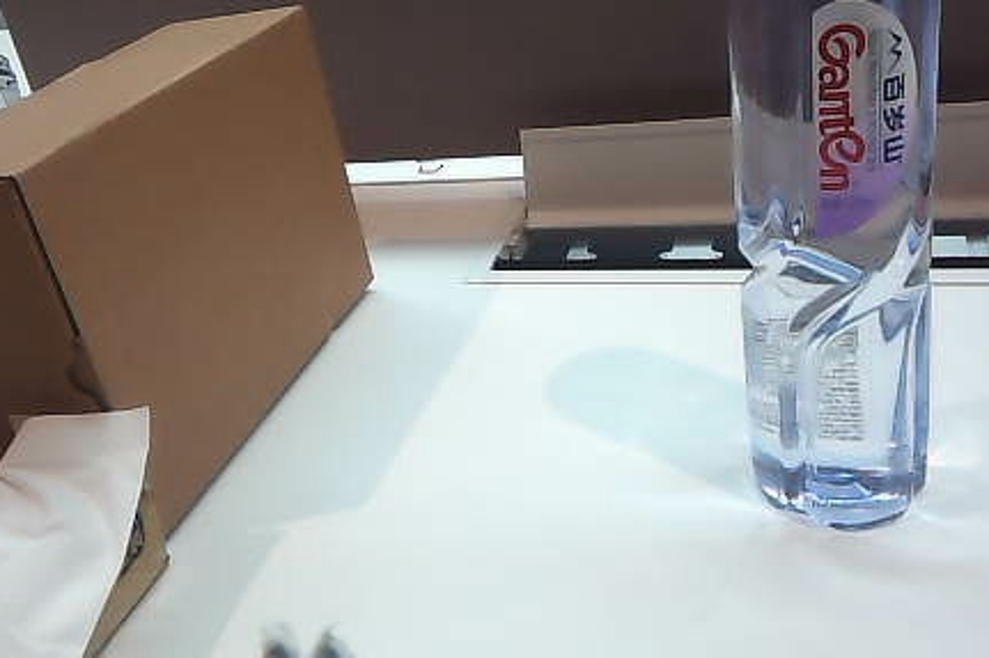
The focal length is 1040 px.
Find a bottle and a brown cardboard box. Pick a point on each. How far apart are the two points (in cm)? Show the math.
Bottle: pixel (836, 3), depth ≈ 30.1 cm
Brown cardboard box: pixel (136, 237), depth ≈ 42.9 cm
Offset in the image plane ≈ 24.4 cm
Depth offset = 42.9 - 30.1 = 12.8 cm
Distance = sqrt(offset in the image plane^2 + depth offset^2) = sqrt(24.4^2 + 12.8^2) = 27.6 cm
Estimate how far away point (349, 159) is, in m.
0.769
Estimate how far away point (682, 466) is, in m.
0.434
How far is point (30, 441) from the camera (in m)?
0.414
